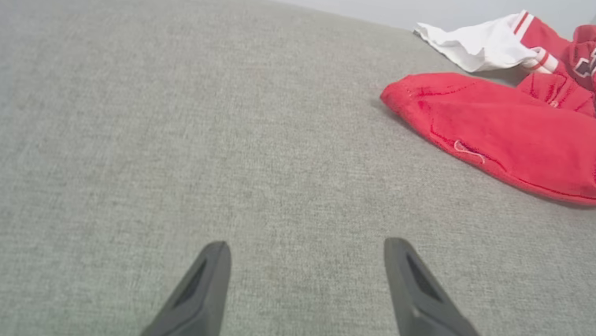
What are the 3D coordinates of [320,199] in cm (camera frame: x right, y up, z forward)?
(1.2, -1.7, 20.4)

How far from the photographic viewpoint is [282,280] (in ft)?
0.562

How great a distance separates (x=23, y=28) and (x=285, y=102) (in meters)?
0.186

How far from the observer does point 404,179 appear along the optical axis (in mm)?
224

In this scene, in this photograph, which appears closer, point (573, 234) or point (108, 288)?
point (108, 288)

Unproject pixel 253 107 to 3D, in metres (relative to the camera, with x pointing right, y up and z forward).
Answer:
(-0.027, 0.037, 0.245)

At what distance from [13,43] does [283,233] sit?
21.8 centimetres

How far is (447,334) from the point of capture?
7.1 cm

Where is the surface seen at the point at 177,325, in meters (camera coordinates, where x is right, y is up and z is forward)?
(-0.024, -0.031, 0.076)

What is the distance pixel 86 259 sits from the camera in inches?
6.42

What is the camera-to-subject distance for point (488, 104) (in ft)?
0.830

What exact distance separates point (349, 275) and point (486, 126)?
0.451 ft

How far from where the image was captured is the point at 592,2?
615 mm

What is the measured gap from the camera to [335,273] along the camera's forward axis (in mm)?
178

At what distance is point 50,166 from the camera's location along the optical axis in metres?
0.190

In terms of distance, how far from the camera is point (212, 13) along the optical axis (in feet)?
1.083

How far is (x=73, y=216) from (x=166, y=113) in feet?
0.256

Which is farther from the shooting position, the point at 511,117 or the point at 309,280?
the point at 511,117

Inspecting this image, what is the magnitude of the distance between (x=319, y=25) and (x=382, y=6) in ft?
1.000

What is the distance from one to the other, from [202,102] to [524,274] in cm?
20.6
